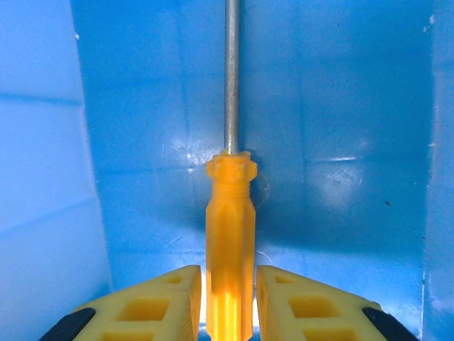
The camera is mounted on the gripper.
Question: In this image, is the screwdriver located at [230, 213] less than 1 centimetre from the tips of the fingers?
1: No 2: Yes
Answer: 1

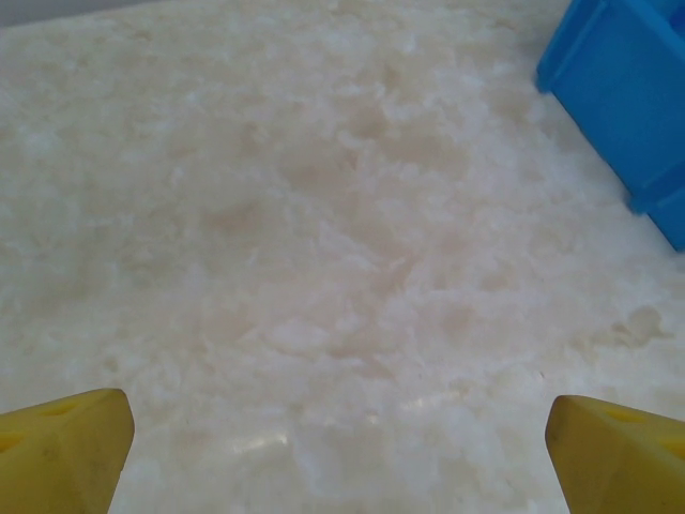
Question: In this image, is the bin located at [626, 86] less than 70 centimetres from the tips of the fingers?
1: Yes 2: No
Answer: 1

